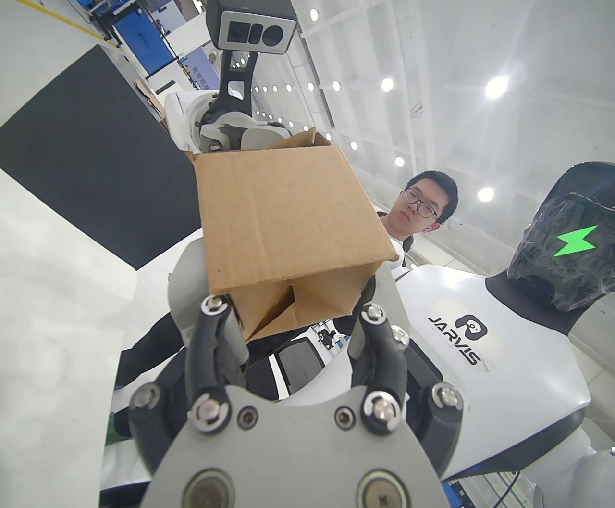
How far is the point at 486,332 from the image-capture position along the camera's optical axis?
0.884ft

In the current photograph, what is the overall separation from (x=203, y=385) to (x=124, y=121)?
1.077 metres

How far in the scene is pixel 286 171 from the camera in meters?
0.121

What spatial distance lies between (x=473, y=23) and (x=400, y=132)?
1.915 meters

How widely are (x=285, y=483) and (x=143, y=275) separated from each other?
1966mm

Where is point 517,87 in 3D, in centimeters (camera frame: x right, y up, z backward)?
(252.7, 196.4, -238.7)

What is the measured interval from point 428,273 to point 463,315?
0.372 ft

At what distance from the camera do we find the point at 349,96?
480.3cm

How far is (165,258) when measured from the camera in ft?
6.691

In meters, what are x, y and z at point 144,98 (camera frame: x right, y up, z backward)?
(-0.592, 0.601, -0.828)

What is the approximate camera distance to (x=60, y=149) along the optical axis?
2.472 ft

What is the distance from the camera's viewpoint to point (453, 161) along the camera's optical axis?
368.2 cm

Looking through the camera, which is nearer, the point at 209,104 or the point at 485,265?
the point at 209,104

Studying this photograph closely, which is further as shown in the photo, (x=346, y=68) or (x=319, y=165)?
(x=346, y=68)

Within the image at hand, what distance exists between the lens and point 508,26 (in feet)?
6.885

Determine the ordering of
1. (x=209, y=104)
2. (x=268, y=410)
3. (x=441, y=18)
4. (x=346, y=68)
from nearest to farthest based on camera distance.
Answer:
1. (x=268, y=410)
2. (x=209, y=104)
3. (x=441, y=18)
4. (x=346, y=68)

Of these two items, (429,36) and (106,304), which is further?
(429,36)

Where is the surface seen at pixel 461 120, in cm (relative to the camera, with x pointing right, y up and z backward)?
(235.8, 200.6, -320.7)

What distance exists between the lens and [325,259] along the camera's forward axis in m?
0.097

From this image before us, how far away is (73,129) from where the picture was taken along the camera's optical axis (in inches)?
29.10

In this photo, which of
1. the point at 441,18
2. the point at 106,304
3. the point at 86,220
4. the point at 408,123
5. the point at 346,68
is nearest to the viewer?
the point at 106,304

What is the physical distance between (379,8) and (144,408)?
503.0 cm

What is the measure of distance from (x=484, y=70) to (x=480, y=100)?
14.24 inches
